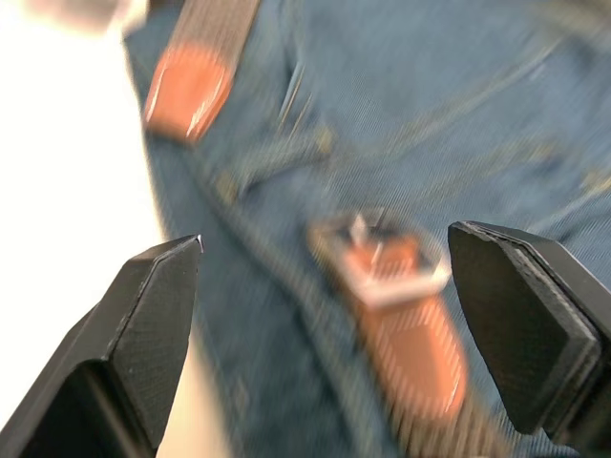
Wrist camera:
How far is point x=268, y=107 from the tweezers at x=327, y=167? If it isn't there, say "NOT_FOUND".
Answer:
NOT_FOUND
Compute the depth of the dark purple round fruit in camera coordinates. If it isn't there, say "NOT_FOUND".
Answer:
NOT_FOUND
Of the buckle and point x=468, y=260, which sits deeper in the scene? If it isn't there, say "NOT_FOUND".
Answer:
The buckle.
